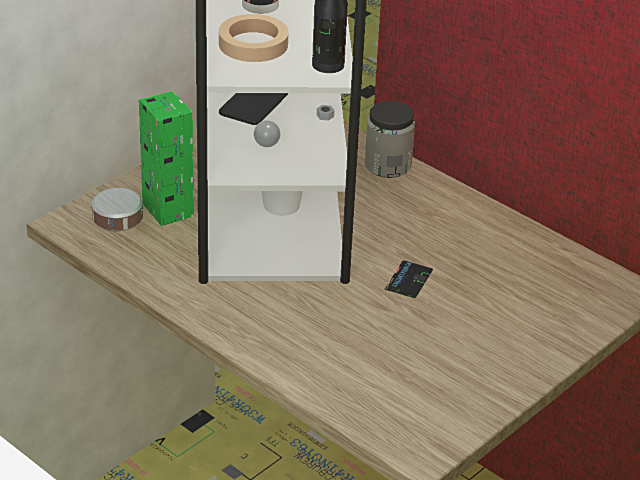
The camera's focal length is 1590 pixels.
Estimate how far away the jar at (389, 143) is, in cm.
278.2
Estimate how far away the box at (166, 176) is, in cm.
271.5
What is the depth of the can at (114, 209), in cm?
263.9
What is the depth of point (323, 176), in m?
2.481
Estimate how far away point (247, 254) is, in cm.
260.4
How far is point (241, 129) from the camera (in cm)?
258.0
